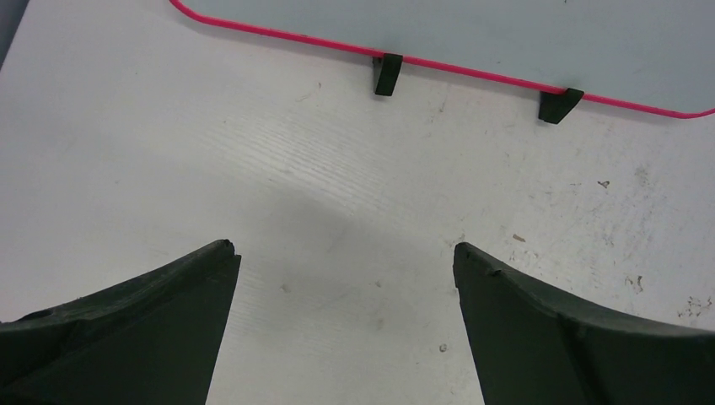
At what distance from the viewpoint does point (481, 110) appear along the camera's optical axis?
29.2 cm

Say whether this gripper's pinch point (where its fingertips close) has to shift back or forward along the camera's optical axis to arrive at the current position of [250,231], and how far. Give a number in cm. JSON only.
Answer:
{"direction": "forward", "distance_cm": 11.9}

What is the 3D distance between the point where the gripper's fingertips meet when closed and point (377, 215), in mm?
135

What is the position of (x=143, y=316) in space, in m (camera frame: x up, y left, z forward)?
(-0.026, 0.050, 0.086)

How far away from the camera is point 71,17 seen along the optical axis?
0.798ft

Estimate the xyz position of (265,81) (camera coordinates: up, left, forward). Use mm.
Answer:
(91, 66, 265)

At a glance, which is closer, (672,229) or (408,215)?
(408,215)

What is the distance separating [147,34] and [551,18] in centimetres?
26.8

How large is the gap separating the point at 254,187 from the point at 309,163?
44 millimetres

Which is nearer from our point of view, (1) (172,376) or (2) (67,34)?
(1) (172,376)

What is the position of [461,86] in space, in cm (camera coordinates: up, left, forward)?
(9.6, -8.4, 28.8)

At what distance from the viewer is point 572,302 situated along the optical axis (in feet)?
0.28

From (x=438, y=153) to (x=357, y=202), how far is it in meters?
0.08

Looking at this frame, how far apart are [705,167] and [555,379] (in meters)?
0.38

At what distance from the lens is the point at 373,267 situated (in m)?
0.28

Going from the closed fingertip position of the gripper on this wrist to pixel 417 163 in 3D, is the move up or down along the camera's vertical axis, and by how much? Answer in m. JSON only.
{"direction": "up", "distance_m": 0.051}

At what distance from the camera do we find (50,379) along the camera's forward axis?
61 millimetres

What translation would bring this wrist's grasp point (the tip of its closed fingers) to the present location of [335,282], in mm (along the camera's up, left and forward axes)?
(-41, 10, 130)

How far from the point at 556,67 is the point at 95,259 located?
1.154 feet

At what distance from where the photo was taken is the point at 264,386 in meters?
0.28

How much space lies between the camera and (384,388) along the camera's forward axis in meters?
0.29

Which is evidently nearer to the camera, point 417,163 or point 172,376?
point 172,376

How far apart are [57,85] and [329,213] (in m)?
0.20

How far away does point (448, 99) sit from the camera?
0.942 feet

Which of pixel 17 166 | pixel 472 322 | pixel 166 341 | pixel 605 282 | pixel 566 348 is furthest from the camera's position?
pixel 605 282

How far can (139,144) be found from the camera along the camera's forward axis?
0.25 meters

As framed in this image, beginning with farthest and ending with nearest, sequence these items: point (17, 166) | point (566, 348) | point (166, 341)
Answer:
point (17, 166) > point (166, 341) > point (566, 348)
